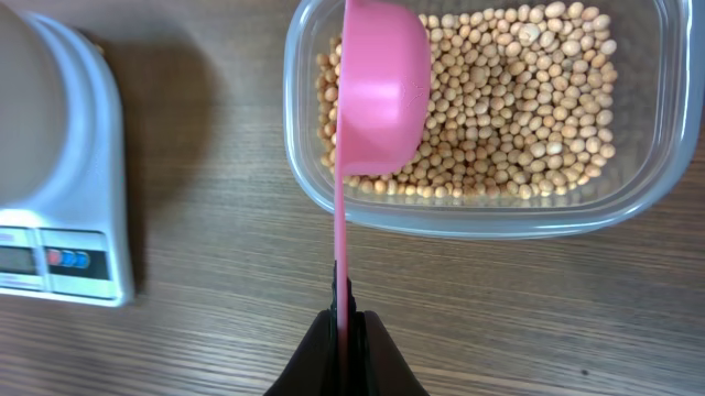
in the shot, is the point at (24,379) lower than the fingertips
Yes.
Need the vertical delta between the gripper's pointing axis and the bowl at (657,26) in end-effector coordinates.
0.074m up.
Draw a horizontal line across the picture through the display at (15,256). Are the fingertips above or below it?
Below.
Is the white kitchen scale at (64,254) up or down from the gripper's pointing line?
Down.
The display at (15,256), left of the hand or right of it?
Left.
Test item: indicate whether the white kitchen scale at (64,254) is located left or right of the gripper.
Left.
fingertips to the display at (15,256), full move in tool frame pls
0.273m left, 0.093m down and 0.169m forward.
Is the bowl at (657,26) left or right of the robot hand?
Right.
